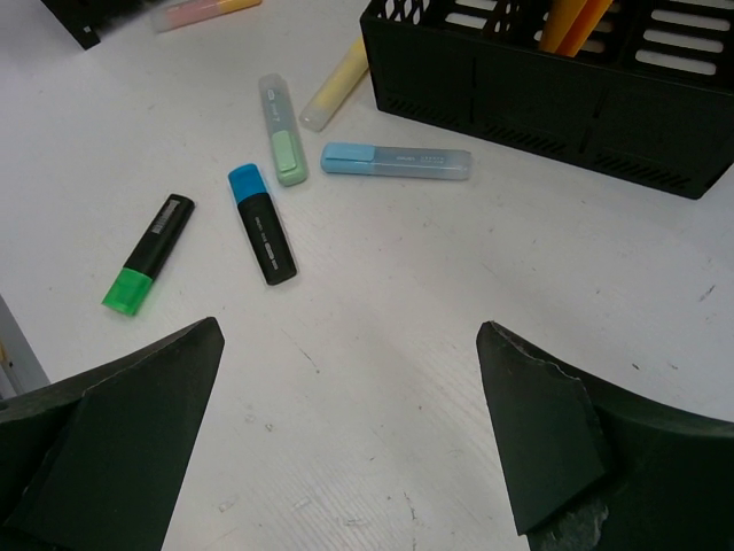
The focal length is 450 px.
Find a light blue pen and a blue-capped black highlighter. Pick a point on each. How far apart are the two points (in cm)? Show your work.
Light blue pen: at (340, 157), depth ≈ 35.2 cm
Blue-capped black highlighter: at (256, 207), depth ≈ 34.7 cm
Difference in the image plane ≈ 7.5 cm
Depth difference = 35.2 − 34.7 = 0.5 cm
Distance = √(difference in the image plane² + depth difference²) = √(7.5² + 0.5²) = 7.5 cm
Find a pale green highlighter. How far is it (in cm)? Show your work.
Location: (289, 157)
Opposite edges: (268, 132), (296, 127)
Span in the image = √((296 − 268)² + (132 − 127)²) = 28 px
Real span ≈ 2.4 cm
Distance = focal length × real span / span in the image = 450 × 2.4 / 28 = 38.6 cm
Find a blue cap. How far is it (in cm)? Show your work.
Location: (246, 180)
Opposite edges: (232, 188), (260, 176)
Span in the image = √((260 − 232)² + (188 − 176)²) = 30 px
Real span ≈ 2.5 cm
Distance = focal length × real span / span in the image = 450 × 2.5 / 30 = 37.5 cm
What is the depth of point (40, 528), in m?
0.071
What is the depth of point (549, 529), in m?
0.095
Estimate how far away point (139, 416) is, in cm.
9.8
